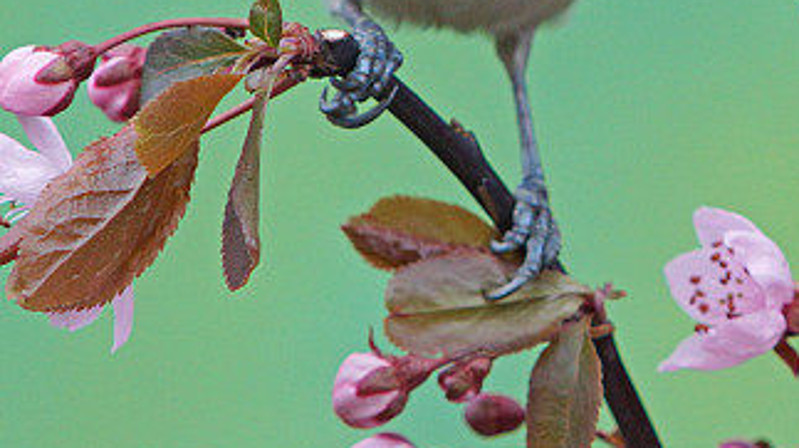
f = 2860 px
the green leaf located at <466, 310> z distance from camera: 331 millimeters
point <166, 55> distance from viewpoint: 341 millimeters
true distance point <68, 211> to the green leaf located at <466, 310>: 47 millimeters
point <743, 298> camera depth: 345 millimeters
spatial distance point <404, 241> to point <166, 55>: 36 millimeters
